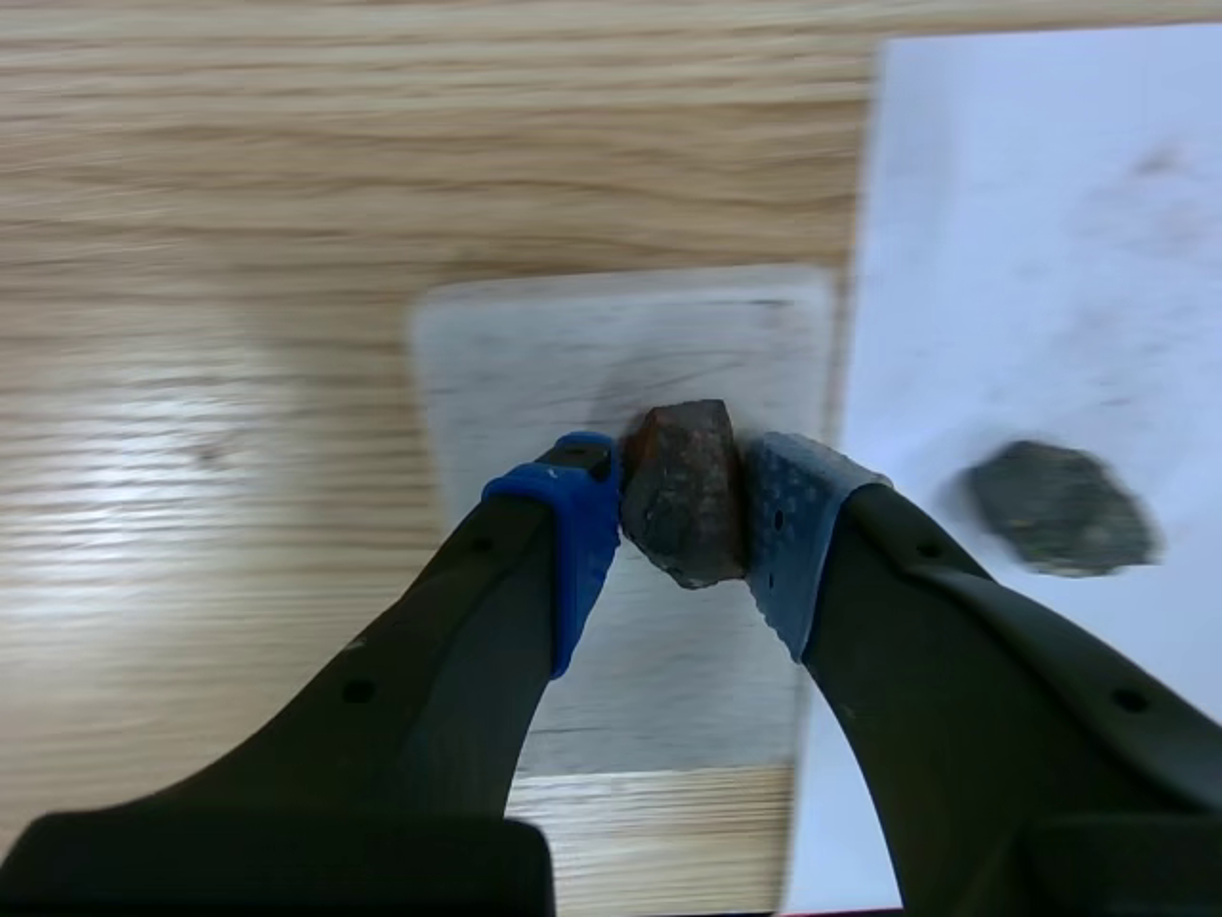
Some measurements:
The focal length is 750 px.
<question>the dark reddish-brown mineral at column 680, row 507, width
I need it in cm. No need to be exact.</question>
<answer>2 centimetres.</answer>
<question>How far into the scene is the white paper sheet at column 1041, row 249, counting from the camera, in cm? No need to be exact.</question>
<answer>11 centimetres.</answer>
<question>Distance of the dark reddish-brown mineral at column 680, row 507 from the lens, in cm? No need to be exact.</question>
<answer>13 centimetres.</answer>
